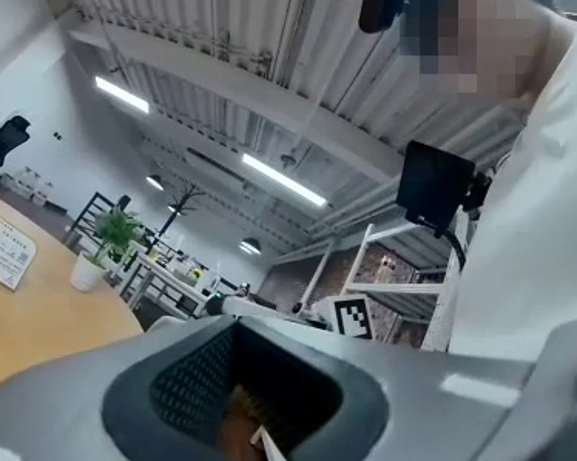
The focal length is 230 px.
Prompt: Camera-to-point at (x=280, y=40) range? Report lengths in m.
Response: From the look of it, the point at (x=280, y=40) is 1.95 m from the camera.

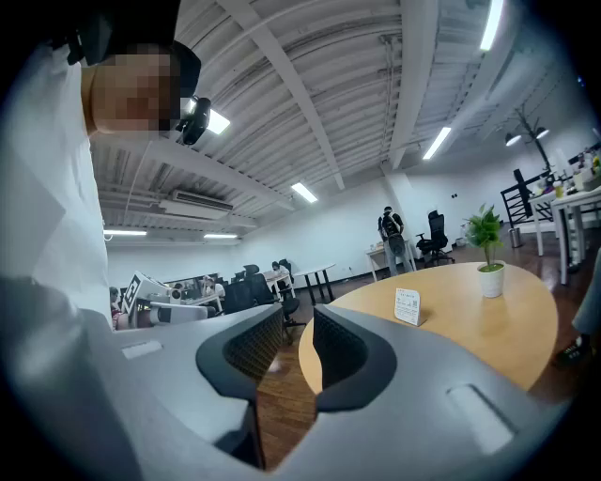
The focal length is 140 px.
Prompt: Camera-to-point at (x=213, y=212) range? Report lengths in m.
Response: From the look of it, the point at (x=213, y=212) is 3.47 m from the camera.

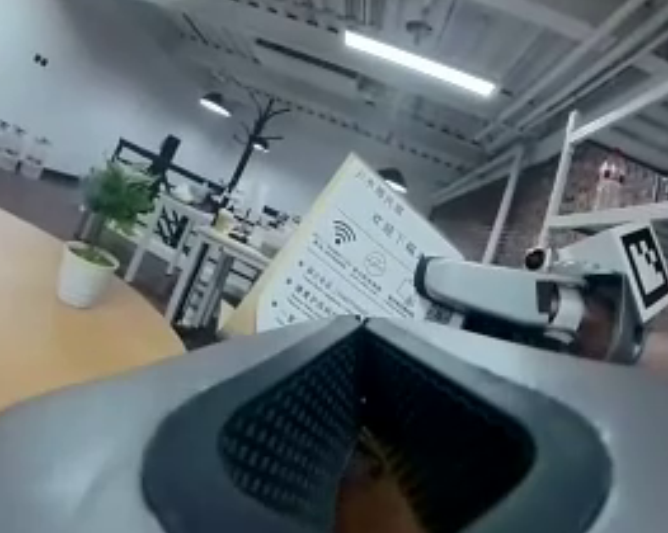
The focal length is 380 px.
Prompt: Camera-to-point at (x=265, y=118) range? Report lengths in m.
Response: From the look of it, the point at (x=265, y=118) is 2.90 m from the camera.

